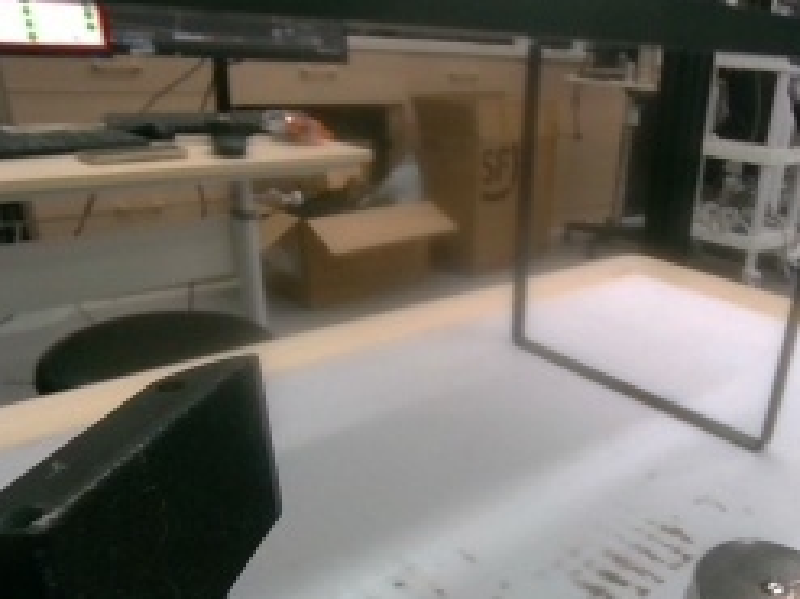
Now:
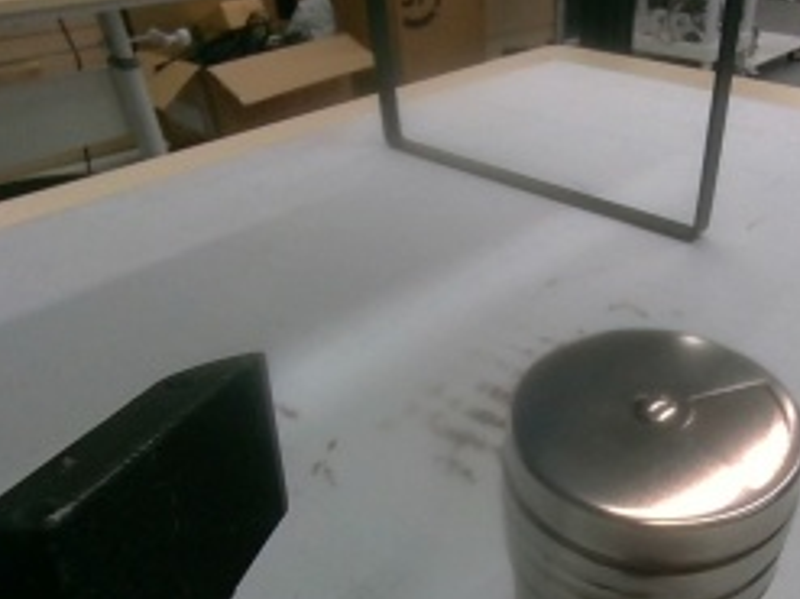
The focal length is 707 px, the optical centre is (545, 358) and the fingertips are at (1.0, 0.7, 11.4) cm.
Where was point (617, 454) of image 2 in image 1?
out of view
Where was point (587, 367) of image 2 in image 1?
[735, 561]
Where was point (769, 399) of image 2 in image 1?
out of view
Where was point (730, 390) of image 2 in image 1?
out of view
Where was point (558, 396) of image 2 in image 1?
[720, 574]
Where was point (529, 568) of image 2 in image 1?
out of view
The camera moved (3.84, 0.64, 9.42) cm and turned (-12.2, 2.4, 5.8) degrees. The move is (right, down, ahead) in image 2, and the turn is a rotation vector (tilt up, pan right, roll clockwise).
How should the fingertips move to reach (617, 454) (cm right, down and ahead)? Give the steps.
In image 1: out of view, so can't triangulate
Depth by eye ≈ 8.7 cm
Right of the camera = (x - centre x) · depth / focal length = (617 - 545) · 8.7 / 707 = 0.9 cm
Down from the camera = (y - centre y) · depth / focal length = (454 - 358) · 8.7 / 707 = 1.2 cm
Offset = (right, down, depth) - fingertips = (0.9, 1.2, 8.7) - (1.0, 0.7, 11.4) = (-0.1, 0.5, -2.7) cm
Between the fingers? maybe
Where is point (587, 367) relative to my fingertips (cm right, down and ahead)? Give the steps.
In image 1: (735, 561)
Lens distortion: small
Without the rotation = (735, 561) rotated by (12.2, -2.4, -5.8) degrees = (709, 387)
Disparity in x = 709 - 587 = 122 px
Pixels from centre = 709 - 545 = 164 px
Depth = (focal length · move right - pixels from centre · move ahead) / disparity = (707 · 3.84 - 164 · 9.42) / 122 = (2714.88 - 1544.88) / 122 = 1170 / 122 = 9.6 cm
Right of the camera = (x - centre x) · depth / focal length = (587 - 545) · 9.6 / 707 = 0.6 cm
Down from the camera = (y - centre y) · depth / focal length = (367 - 358) · 9.6 / 707 = 0.1 cm
Offset = (right, down, depth) - fingertips = (0.6, 0.1, 9.6) - (1.0, 0.7, 11.4) = (-0.4, -0.6, -1.8) cm
Between the fingers? maybe
